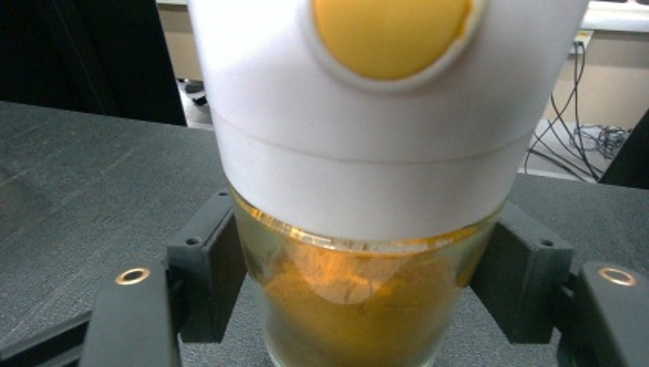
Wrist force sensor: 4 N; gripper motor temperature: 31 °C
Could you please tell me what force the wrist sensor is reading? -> The wrist force sensor reads 4 N.
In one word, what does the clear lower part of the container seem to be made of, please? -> Glass
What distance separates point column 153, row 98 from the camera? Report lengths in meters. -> Its depth is about 1.429 metres.
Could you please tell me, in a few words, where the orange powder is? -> Inside the clear container
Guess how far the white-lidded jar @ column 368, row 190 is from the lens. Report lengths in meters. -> Looks like 0.052 metres.
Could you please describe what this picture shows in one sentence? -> A clear container of orange powder with a white top and a yellow button stands between the dark jaws of a gripper, above a dark grey surface.
